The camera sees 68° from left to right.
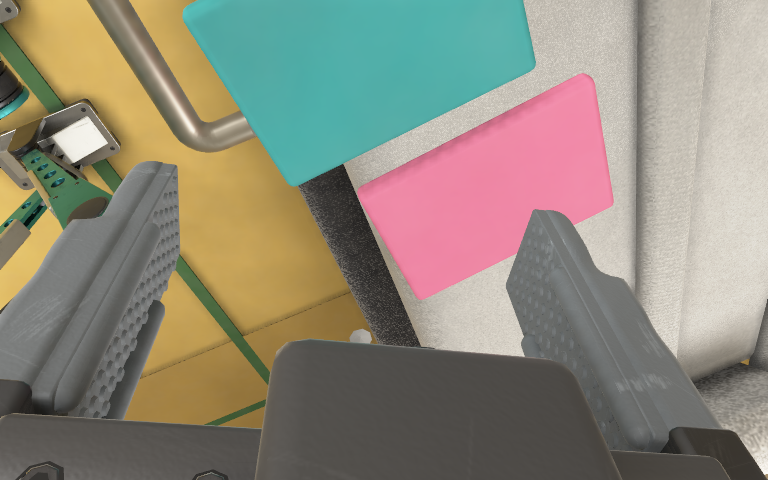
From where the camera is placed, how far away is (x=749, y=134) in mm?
875

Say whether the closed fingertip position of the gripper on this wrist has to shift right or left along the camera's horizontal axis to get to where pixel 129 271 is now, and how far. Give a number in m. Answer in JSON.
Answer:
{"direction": "left", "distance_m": 0.041}

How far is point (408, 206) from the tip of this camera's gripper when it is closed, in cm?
7.1

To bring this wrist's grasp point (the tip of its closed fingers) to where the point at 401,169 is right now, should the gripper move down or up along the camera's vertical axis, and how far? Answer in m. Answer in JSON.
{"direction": "up", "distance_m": 0.025}

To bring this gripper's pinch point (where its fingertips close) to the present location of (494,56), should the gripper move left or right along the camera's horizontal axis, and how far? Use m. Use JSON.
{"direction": "right", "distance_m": 0.046}

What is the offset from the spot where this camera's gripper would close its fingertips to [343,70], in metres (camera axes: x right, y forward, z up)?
(-0.005, 0.027, 0.052)

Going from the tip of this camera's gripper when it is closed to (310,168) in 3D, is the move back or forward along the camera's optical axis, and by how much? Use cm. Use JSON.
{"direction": "forward", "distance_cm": 4.6}

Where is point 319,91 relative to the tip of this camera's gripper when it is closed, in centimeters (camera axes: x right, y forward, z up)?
(-1.3, 2.9, 4.6)

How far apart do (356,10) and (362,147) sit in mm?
48

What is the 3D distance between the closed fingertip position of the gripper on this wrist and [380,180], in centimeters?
6.6

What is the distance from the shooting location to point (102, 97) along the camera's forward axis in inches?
41.50

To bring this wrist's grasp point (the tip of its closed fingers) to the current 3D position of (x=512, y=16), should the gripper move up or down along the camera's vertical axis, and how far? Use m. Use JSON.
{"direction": "up", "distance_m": 0.071}

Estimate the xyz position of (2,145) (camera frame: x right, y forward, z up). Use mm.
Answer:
(-698, 1038, 173)

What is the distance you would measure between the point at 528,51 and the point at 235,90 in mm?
101

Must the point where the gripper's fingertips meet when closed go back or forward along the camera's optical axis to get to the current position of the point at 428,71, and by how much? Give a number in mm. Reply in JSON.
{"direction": "forward", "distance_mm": 35}

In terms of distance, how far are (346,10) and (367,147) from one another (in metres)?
0.049

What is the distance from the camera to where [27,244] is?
1.199 metres

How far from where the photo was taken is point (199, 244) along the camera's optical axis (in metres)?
1.310

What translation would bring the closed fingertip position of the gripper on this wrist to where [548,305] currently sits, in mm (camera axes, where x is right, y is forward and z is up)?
(49, -17, -19)

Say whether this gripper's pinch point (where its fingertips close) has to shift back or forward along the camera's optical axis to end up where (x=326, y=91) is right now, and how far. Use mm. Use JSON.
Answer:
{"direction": "forward", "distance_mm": 30}
